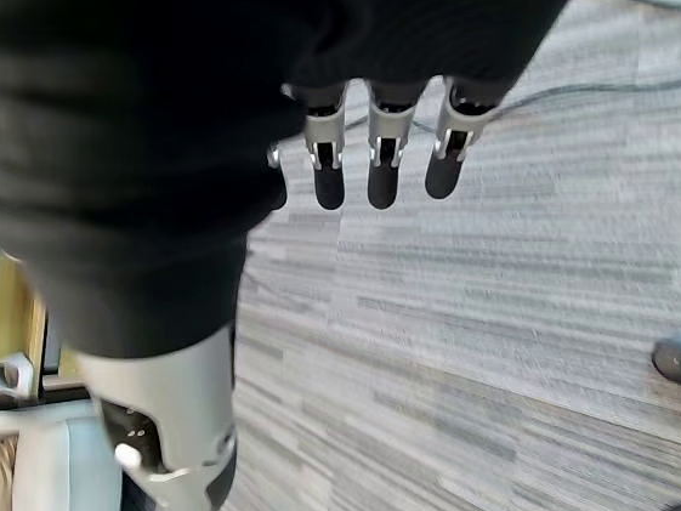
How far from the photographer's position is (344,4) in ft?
0.19

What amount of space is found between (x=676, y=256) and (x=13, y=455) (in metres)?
1.98

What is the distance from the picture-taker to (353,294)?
0.83 metres

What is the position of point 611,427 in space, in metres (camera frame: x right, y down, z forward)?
(0.360, 0.231, 0.528)

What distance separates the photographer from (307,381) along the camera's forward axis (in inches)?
35.12

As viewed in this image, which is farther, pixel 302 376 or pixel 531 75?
pixel 302 376

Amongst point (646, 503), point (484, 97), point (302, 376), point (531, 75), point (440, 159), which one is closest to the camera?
point (484, 97)

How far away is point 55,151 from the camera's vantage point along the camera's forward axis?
0.04m

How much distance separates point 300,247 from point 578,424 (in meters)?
0.64

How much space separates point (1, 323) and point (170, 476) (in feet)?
4.33

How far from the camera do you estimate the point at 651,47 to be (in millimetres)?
551

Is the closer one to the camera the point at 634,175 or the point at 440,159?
the point at 440,159

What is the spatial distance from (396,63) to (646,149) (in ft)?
2.05

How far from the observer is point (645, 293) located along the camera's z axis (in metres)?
0.53

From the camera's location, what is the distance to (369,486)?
75.8 centimetres

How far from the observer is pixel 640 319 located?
529 millimetres

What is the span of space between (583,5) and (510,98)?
0.482ft

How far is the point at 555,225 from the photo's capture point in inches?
23.79

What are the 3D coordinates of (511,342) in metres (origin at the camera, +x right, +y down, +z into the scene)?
(0.269, 0.139, 0.622)

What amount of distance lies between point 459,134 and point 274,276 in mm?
883

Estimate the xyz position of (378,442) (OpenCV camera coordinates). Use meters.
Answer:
(0.075, 0.376, 0.756)

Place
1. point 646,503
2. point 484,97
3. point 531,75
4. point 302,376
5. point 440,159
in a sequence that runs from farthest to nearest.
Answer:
point 302,376
point 531,75
point 646,503
point 440,159
point 484,97

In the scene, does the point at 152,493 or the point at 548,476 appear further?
the point at 548,476
